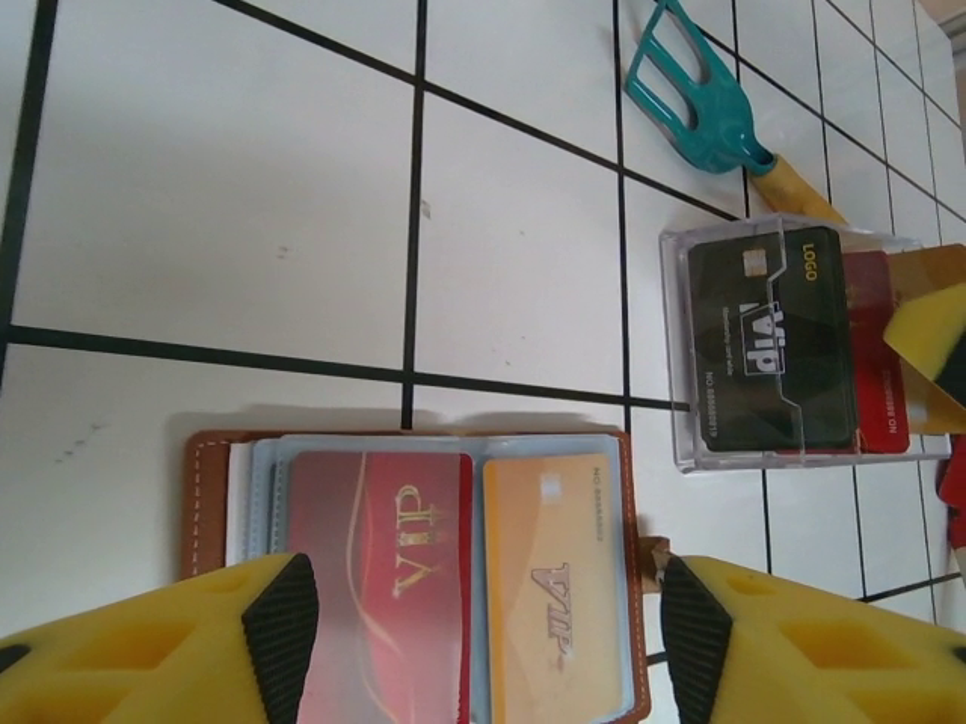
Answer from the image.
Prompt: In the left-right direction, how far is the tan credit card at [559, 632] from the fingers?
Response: Right 23 mm.

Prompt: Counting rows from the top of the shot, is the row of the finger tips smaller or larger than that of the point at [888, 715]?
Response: Smaller.

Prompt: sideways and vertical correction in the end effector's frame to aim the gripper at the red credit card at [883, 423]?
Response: Right 168 mm, down 61 mm.

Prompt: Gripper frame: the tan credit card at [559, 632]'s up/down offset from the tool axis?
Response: Down 88 mm.

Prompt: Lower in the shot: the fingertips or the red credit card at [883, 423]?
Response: The fingertips.

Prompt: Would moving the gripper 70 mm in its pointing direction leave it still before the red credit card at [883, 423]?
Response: Yep.

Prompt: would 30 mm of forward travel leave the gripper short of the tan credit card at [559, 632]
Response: Yep.

